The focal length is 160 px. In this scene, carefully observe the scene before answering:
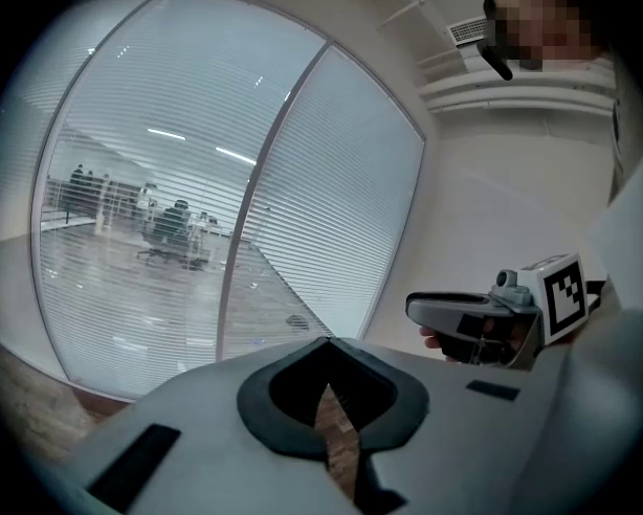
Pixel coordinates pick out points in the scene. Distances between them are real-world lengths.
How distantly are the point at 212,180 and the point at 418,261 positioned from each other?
1387 millimetres

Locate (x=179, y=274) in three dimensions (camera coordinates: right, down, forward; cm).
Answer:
(-56.6, 6.5, 51.0)

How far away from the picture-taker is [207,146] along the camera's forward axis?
17.92 inches

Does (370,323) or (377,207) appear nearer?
(377,207)

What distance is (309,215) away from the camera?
76.3 cm

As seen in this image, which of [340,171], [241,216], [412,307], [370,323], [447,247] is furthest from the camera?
[370,323]

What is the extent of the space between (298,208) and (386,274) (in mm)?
909

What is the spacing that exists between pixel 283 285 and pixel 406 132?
1454 millimetres

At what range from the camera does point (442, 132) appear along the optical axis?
107.7 cm

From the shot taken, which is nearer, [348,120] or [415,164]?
[348,120]

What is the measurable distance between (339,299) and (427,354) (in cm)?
85.2

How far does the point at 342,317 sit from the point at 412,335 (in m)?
0.60

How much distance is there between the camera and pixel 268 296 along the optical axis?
75.0 centimetres

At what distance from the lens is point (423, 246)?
1.13 m

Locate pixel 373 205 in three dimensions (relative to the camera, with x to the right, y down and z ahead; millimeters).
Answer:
(335, -339, 974)

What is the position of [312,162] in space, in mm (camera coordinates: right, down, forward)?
(-45, -458, 701)

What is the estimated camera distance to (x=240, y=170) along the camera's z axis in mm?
547

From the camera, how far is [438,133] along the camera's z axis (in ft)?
3.61

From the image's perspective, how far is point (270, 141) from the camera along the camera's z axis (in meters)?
0.57

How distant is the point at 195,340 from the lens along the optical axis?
58.1cm

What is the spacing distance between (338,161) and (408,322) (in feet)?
4.10

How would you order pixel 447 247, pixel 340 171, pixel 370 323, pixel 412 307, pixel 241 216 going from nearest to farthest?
pixel 412 307
pixel 241 216
pixel 340 171
pixel 447 247
pixel 370 323

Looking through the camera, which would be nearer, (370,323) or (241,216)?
(241,216)
